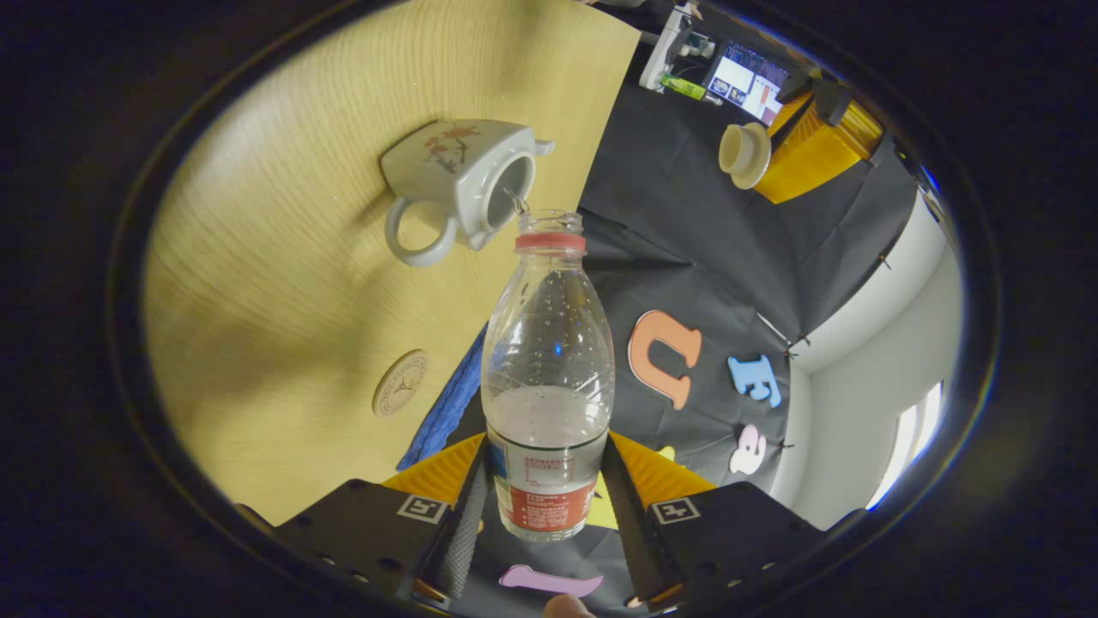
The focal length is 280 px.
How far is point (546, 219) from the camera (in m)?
0.107
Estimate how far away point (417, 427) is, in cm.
39.0
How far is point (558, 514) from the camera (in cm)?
11.3
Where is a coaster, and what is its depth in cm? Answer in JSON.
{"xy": [399, 384], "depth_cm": 28.3}
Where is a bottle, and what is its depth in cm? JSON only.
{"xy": [547, 377], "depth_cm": 10.3}
